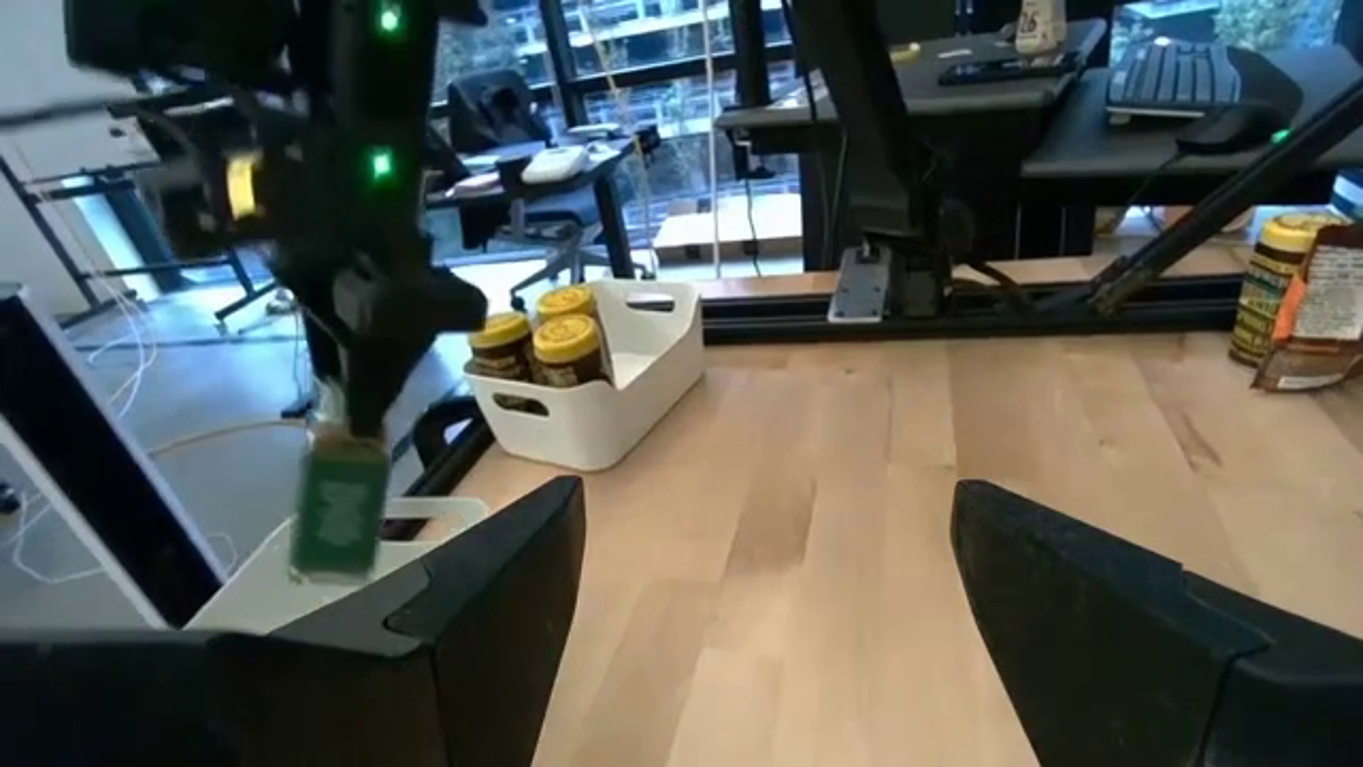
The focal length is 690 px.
* **the yellow-lidded jar near (569, 354) est. width:** 0.048 meters
